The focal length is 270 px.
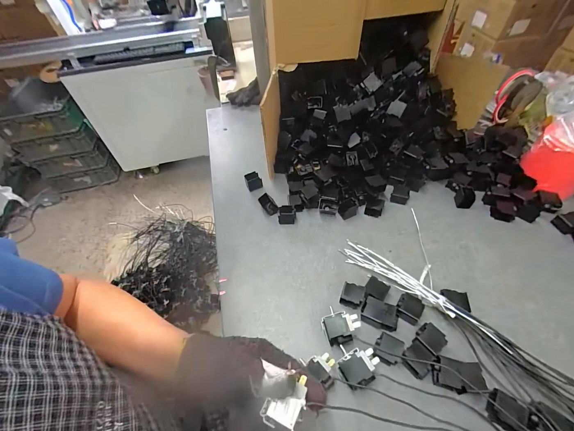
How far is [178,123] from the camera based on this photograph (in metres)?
1.608

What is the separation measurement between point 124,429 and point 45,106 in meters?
2.639

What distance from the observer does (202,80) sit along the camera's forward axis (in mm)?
1494

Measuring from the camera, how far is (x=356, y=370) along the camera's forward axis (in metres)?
0.388

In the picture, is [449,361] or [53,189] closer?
[449,361]

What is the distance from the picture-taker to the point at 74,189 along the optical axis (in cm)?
202.9

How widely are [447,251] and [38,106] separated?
9.114 ft

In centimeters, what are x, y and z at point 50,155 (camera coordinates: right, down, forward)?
(-157.7, -40.0, 176.8)

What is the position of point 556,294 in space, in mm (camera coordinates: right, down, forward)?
(483, 142, 476)

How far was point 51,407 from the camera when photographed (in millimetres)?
194

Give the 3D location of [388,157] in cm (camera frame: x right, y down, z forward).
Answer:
(24.4, -14.1, 64.1)

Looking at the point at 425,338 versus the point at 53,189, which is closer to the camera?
the point at 425,338

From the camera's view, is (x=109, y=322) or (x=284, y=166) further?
(x=284, y=166)

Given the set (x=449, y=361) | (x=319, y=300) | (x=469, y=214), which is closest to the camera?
(x=449, y=361)

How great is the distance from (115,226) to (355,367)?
1735mm

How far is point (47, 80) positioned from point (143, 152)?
1.036 metres

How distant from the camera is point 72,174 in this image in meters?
1.925

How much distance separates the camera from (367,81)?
684 mm

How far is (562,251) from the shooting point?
1.734ft

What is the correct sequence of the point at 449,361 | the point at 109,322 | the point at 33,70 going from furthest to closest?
the point at 33,70, the point at 449,361, the point at 109,322

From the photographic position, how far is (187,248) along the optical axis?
1.288 m

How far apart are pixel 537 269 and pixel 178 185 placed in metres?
1.888

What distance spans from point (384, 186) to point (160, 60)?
1.493m
